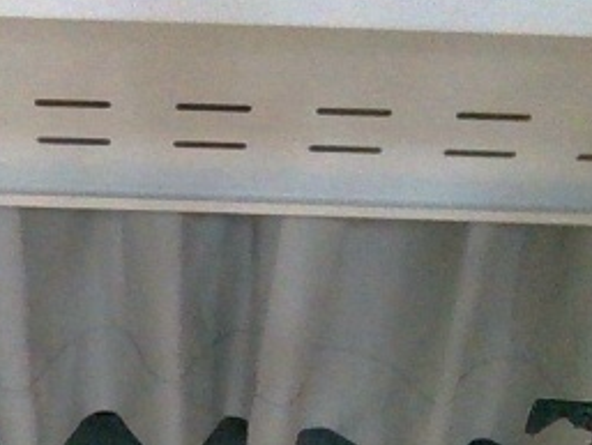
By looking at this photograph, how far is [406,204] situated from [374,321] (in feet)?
0.618

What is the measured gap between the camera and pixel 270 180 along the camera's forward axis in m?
0.624

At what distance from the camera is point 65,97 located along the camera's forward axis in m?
0.562

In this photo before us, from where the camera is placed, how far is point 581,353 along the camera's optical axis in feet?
2.578

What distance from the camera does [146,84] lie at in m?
0.564

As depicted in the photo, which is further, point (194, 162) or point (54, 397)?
point (54, 397)

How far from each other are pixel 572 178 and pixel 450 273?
137 mm

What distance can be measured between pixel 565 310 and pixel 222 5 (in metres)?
0.501

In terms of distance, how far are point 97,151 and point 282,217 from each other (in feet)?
0.544

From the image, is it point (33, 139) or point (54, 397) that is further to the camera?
point (54, 397)

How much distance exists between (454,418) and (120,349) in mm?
296

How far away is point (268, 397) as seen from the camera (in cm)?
77.5

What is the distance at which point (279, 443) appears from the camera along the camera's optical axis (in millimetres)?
805

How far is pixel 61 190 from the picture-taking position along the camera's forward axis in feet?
1.986

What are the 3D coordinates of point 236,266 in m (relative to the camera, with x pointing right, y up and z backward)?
(-0.050, -0.036, -0.751)

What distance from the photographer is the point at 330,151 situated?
61.6 centimetres

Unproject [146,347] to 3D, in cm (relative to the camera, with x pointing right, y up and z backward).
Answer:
(-12.4, -10.3, -75.1)

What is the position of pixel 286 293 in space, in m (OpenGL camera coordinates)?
(-0.009, -0.055, -0.722)

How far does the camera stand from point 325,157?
0.618m

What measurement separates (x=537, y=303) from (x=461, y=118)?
247mm
